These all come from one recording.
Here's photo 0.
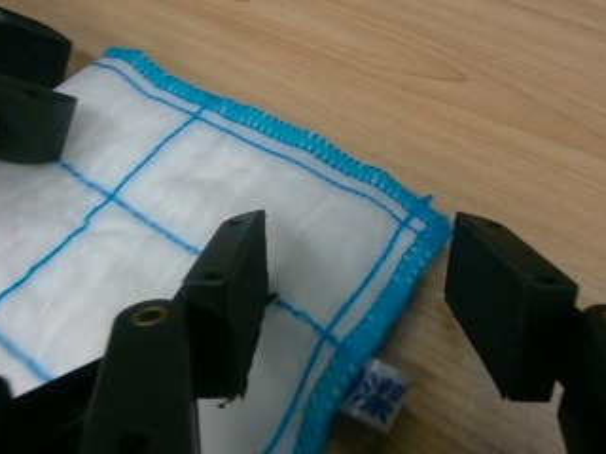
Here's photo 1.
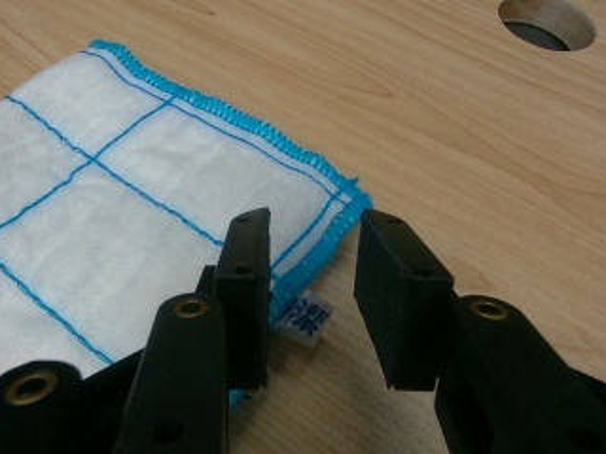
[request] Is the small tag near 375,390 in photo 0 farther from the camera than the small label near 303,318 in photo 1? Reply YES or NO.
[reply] NO
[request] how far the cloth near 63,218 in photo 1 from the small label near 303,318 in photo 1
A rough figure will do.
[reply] ~9 centimetres
